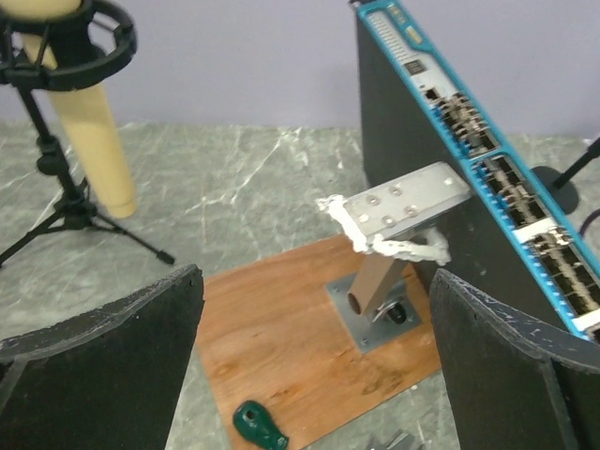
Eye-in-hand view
How do the point at (261, 68) and the point at (593, 177) compare, which is closer to the camera?
=> The point at (261, 68).
Is the point at (520, 306) nearer the camera than the point at (357, 285) is? Write 1 for yes and 0 for no.
=> 1
What's the distance from my viewpoint to the point at (207, 219) (cm)?
=> 56.8 centimetres.
